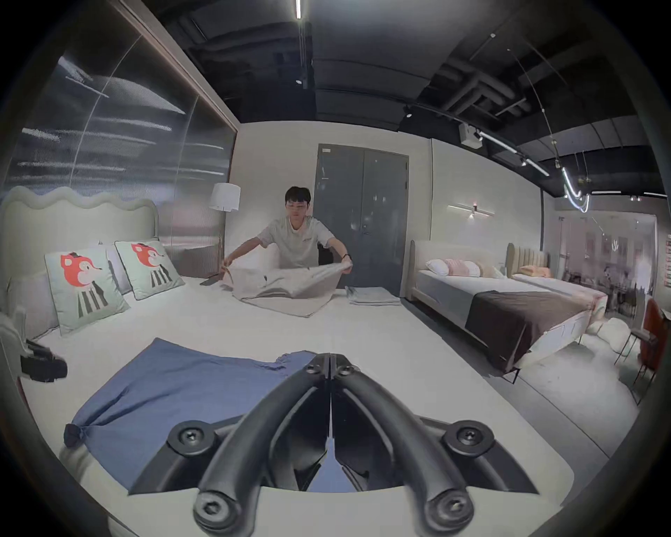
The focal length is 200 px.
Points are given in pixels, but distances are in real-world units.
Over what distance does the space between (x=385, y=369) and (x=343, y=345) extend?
0.566 ft

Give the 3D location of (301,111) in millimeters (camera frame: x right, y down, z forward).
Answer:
(-546, -2529, 2503)

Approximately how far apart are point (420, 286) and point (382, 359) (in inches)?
90.69

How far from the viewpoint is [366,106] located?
2130 millimetres

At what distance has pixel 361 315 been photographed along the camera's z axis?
2.947 ft

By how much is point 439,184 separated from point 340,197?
5.564ft

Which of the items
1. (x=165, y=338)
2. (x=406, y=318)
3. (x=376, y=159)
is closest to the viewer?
(x=165, y=338)

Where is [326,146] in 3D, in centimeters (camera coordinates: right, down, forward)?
(-13.0, -186.1, 264.3)

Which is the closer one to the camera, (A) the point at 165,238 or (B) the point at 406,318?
(B) the point at 406,318

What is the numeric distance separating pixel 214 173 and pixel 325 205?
1.670m

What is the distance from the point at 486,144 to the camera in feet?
9.057

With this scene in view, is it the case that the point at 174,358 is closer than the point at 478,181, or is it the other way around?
the point at 174,358

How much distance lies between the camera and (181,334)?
1.761 ft

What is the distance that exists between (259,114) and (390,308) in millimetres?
3467

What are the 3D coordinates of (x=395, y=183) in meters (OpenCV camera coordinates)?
(0.920, -1.332, 2.803)

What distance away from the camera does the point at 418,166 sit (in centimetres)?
277.6

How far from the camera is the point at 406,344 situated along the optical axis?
2.087 feet

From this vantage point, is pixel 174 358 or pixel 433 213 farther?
pixel 433 213

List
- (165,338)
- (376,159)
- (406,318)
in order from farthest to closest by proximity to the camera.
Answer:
(376,159), (406,318), (165,338)

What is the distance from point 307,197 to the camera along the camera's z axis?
4.674ft

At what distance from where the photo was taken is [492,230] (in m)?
2.984

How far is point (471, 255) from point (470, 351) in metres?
2.010

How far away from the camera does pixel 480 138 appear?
1.921 m
